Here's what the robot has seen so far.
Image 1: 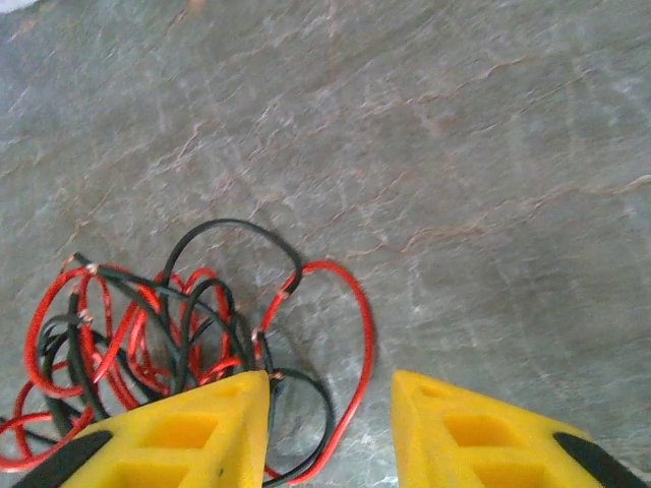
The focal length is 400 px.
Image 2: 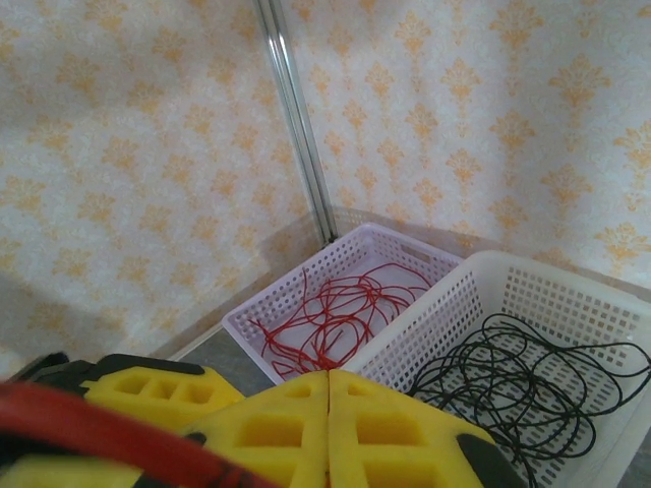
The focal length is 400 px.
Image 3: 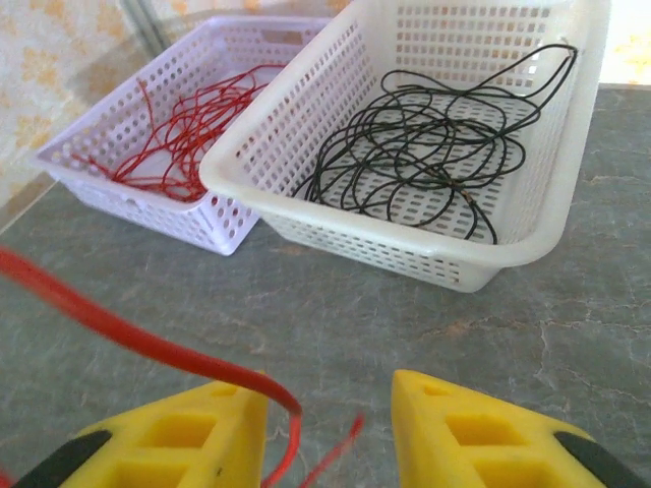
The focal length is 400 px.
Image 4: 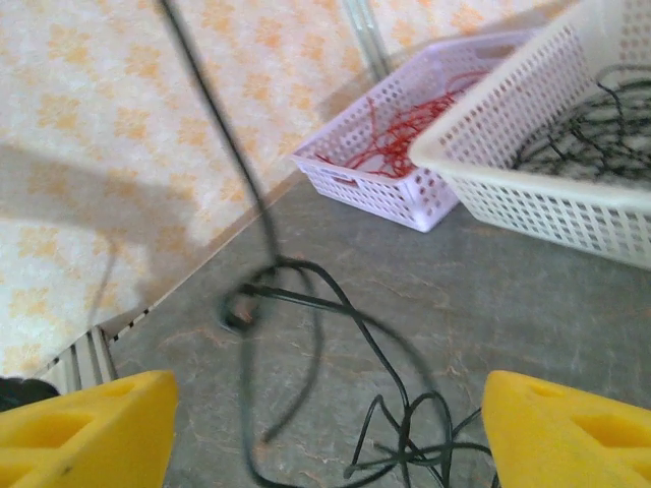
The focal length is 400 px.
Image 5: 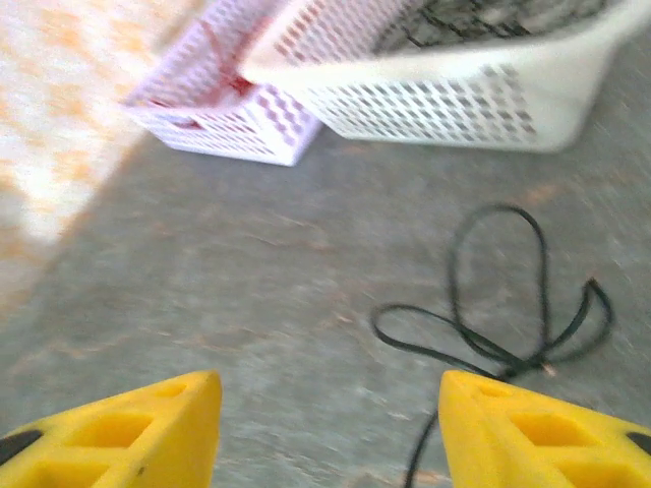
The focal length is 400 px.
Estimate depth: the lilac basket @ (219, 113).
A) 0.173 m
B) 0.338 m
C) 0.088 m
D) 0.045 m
B
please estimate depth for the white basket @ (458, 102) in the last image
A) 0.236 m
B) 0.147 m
A
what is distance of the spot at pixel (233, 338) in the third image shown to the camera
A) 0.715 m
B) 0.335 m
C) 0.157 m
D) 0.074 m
B
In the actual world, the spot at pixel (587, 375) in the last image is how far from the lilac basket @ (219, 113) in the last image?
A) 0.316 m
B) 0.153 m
A
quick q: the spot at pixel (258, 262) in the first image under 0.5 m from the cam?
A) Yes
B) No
A
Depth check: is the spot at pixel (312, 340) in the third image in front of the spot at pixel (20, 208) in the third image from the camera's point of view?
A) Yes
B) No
A
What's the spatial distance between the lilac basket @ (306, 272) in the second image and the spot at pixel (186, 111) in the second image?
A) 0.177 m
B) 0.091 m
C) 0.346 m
C
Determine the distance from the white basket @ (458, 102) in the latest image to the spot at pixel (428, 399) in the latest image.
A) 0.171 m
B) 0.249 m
A
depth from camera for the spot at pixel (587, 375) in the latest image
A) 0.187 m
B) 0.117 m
A
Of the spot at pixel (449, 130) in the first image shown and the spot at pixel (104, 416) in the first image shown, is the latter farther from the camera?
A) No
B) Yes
A
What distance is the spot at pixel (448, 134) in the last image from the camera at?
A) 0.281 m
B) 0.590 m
A
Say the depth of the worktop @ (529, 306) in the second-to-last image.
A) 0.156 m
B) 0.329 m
B
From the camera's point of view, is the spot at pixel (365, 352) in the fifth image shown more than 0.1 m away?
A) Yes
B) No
A
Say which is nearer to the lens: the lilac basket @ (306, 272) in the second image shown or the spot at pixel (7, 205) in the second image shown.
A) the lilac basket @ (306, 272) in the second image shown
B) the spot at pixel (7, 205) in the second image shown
B
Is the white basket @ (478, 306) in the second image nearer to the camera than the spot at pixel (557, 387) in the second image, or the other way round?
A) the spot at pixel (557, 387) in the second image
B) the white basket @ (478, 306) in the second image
A
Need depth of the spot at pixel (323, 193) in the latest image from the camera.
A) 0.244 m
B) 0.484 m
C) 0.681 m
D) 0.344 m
D
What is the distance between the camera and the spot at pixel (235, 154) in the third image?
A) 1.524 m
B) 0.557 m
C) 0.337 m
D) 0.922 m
C
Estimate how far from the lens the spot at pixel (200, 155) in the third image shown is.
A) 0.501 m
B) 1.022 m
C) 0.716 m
A
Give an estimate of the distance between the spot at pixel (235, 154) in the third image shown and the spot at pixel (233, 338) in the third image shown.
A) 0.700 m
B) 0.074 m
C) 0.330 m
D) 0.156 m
D
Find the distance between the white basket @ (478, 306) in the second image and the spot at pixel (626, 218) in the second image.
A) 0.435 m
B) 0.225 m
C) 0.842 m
B
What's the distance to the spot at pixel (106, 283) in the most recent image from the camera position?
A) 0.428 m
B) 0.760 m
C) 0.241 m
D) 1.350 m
A
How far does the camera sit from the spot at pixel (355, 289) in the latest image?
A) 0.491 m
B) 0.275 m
B
